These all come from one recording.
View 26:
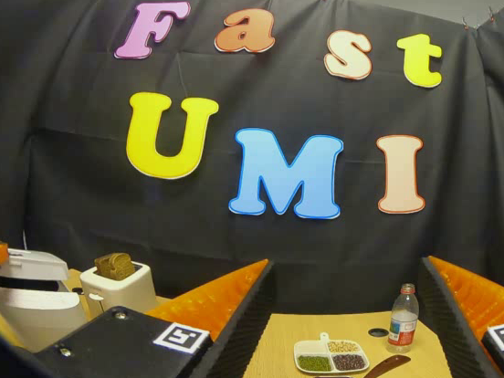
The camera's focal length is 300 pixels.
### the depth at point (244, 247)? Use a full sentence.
Point (244, 247) sits 898 millimetres from the camera.

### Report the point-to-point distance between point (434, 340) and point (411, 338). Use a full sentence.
Point (434, 340) and point (411, 338) sit about 103 millimetres from each other.

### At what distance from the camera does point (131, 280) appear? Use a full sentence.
The estimated depth of point (131, 280) from the camera is 636 millimetres.

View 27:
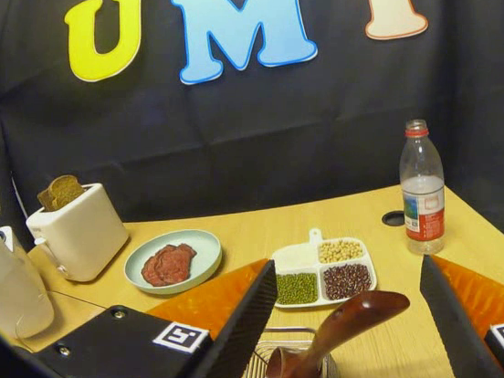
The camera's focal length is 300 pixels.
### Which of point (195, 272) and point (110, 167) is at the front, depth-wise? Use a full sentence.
Of point (195, 272) and point (110, 167), the lower depth value goes to point (195, 272).

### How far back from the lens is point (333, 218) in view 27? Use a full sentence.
Point (333, 218) in view 27 appears at a camera distance of 537 millimetres.

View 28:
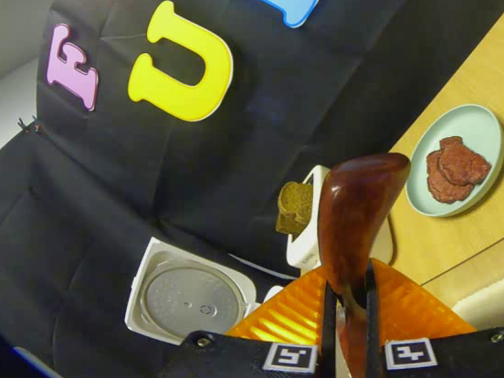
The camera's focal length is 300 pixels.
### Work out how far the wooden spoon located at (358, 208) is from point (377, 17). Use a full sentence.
A string stretched from the wooden spoon located at (358, 208) to point (377, 17) would measure 590 millimetres.

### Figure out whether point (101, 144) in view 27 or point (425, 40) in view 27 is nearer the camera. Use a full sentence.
Looking at point (425, 40) in view 27 and point (101, 144) in view 27, what sits nearer the lens is point (425, 40) in view 27.

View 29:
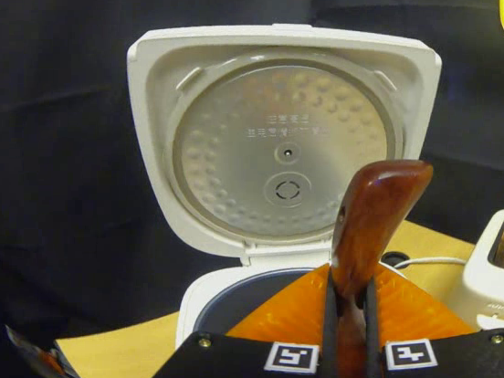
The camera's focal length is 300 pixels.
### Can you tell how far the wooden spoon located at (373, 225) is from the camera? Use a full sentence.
The distance between the lens and the wooden spoon located at (373, 225) is 91 millimetres.

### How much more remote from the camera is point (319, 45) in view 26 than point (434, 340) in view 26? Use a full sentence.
Measured from the camera, point (319, 45) in view 26 sits behind point (434, 340) in view 26 by 404 millimetres.

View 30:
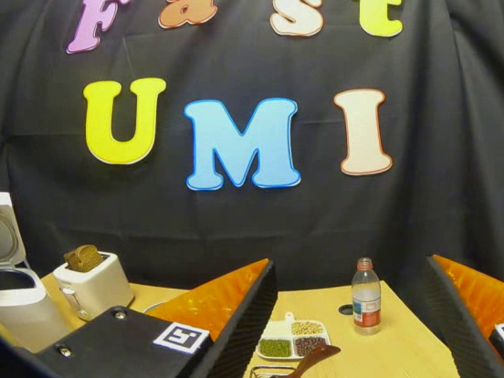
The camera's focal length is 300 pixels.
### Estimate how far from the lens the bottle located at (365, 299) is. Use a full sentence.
The estimated depth of the bottle located at (365, 299) from the camera is 511 millimetres.

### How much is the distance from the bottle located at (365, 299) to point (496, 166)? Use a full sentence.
Between the bottle located at (365, 299) and point (496, 166), the distance is 538 millimetres.

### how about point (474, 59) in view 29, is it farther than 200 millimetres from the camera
Yes

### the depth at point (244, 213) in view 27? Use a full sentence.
Measured from the camera, point (244, 213) in view 27 is 684 millimetres away.

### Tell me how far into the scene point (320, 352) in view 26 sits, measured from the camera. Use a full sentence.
Point (320, 352) in view 26 is at a depth of 571 millimetres.

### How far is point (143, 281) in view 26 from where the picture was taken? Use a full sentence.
Point (143, 281) in view 26 sits 686 millimetres from the camera.

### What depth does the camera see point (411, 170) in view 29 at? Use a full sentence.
The camera sees point (411, 170) in view 29 at a depth of 79 millimetres.

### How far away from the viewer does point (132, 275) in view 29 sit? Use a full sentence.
The z-distance from the camera to point (132, 275) in view 29 is 901 millimetres.

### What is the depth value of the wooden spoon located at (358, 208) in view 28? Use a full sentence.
The distance from the camera to the wooden spoon located at (358, 208) in view 28 is 87 millimetres.

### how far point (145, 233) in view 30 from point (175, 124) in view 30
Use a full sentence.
Taking depth into account, point (145, 233) in view 30 and point (175, 124) in view 30 are 404 millimetres apart.

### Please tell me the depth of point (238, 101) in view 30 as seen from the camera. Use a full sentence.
Looking through the camera, point (238, 101) in view 30 is about 854 millimetres away.

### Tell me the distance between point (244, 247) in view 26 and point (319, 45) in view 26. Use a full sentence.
The real-world distance between point (244, 247) in view 26 and point (319, 45) in view 26 is approximately 837 millimetres.

